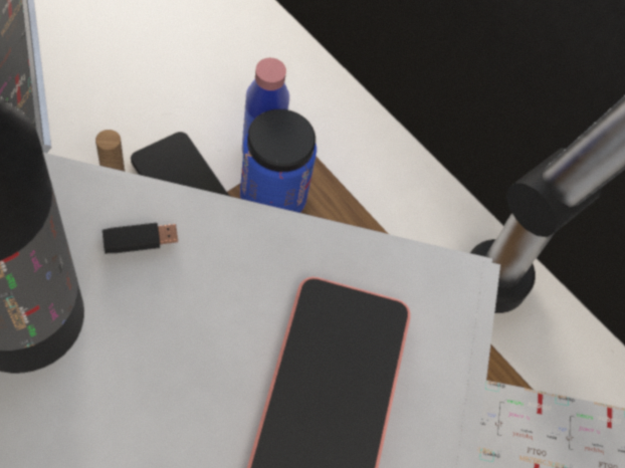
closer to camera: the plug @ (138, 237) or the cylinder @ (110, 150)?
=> the plug
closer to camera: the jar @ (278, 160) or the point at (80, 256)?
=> the point at (80, 256)
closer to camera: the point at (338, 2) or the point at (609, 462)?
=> the point at (609, 462)
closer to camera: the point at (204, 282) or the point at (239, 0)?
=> the point at (204, 282)
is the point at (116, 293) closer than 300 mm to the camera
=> no
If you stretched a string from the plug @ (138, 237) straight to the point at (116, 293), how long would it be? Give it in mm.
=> 40 mm
